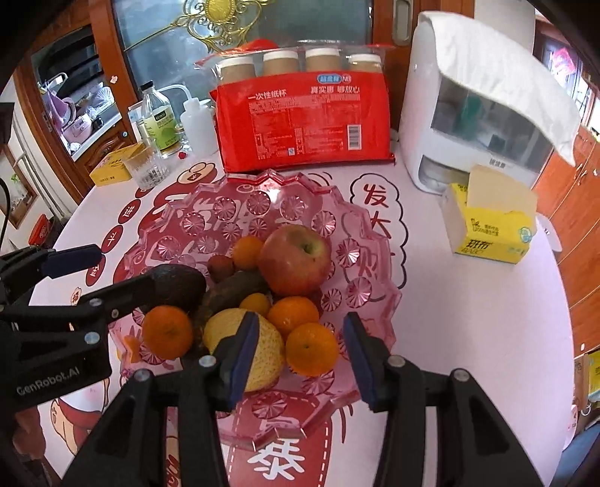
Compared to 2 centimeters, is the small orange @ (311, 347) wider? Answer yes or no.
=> yes
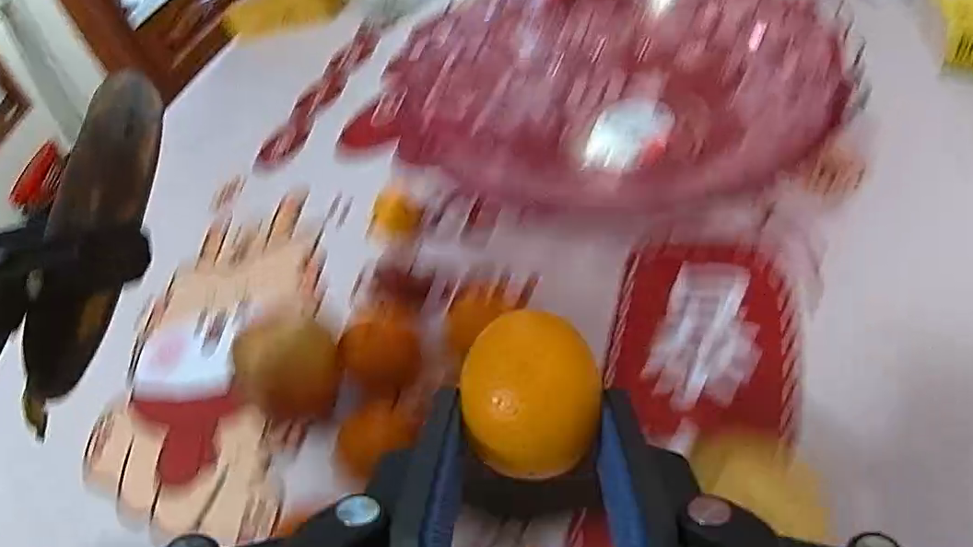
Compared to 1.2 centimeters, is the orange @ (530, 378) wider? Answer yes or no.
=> yes
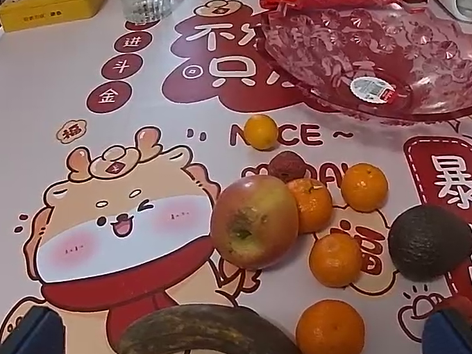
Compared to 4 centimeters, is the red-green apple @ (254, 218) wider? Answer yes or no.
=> yes
